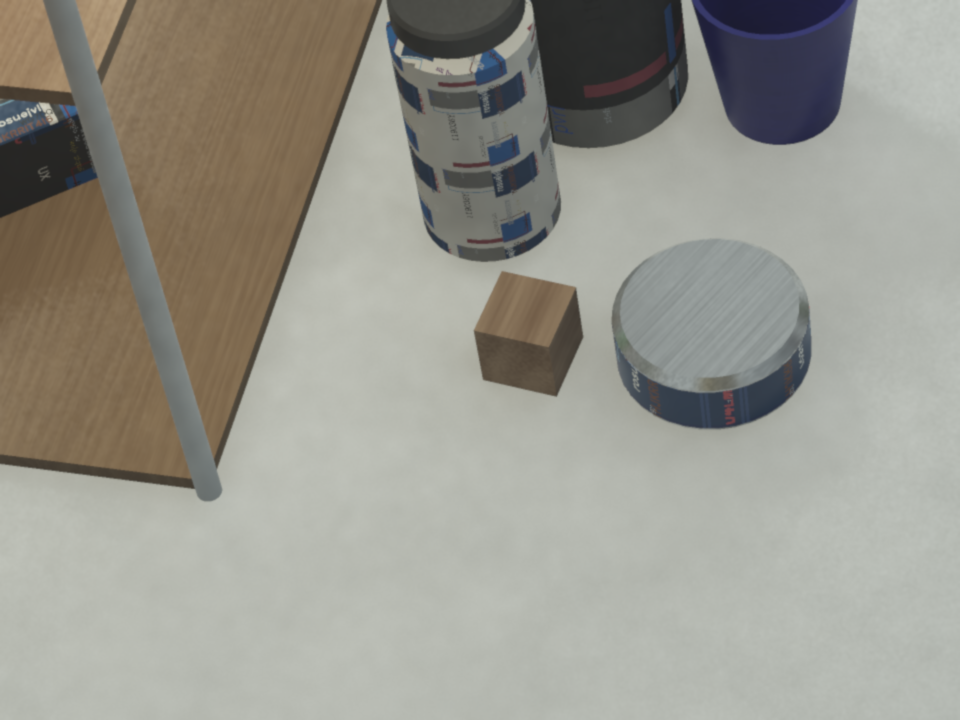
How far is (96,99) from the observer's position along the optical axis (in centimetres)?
122.6

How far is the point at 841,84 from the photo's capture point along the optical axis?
1.499 m

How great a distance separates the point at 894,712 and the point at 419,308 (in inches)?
11.80

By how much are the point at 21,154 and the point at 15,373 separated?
0.349ft

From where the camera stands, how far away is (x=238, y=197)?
1519mm

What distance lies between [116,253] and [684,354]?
0.920ft

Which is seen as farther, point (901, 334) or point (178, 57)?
point (178, 57)

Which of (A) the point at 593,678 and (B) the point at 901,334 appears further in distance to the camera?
(B) the point at 901,334

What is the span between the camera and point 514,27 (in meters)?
1.385

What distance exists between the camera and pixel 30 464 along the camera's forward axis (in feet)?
4.730

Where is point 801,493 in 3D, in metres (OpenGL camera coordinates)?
(0.136, -0.056, -1.387)

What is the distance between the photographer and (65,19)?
3.908ft

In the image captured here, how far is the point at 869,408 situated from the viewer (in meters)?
1.411

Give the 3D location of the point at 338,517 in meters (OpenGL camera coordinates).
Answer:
(-0.061, -0.067, -1.408)

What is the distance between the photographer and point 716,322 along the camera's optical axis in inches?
55.31

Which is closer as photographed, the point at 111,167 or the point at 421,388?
the point at 111,167

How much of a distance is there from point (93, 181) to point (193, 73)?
0.078 meters

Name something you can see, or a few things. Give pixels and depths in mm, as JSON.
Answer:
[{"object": "cube", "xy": [529, 333], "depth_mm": 1413}]
